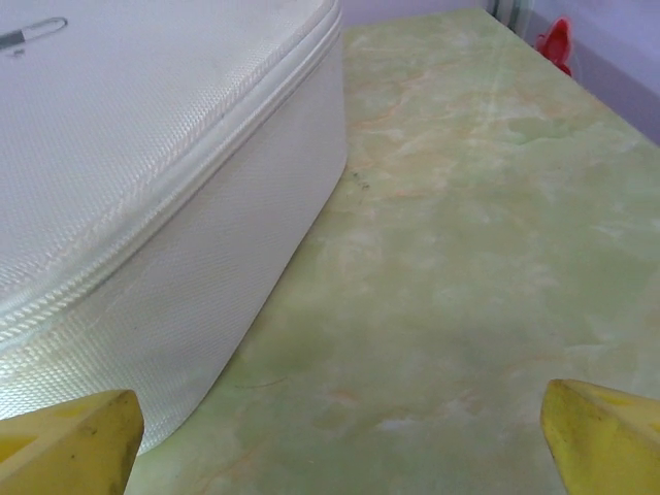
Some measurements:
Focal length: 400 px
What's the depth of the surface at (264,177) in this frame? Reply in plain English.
The distance between the lens and the surface at (264,177) is 0.151 m.
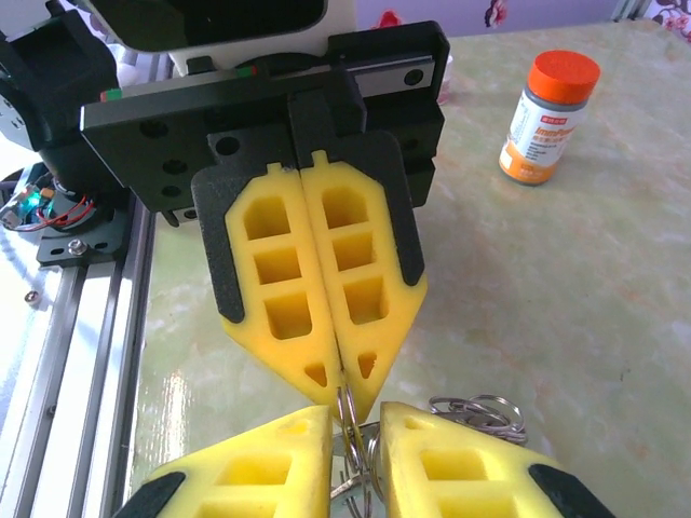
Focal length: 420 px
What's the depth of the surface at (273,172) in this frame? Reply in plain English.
The distance between the lens and the surface at (273,172) is 0.102 m.
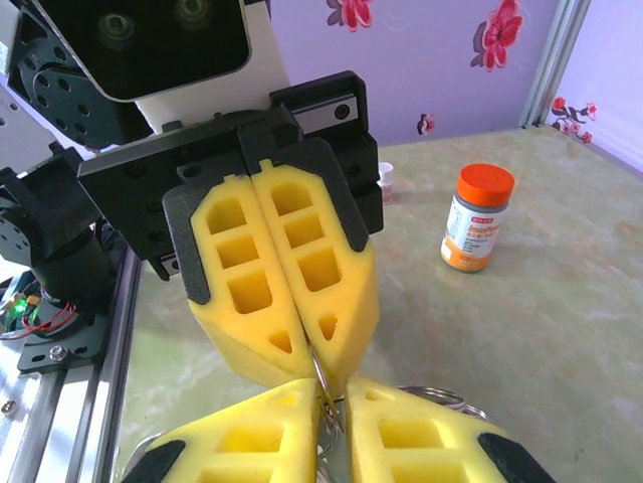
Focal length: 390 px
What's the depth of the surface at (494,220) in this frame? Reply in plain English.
The distance between the lens and the surface at (494,220) is 0.383 m.
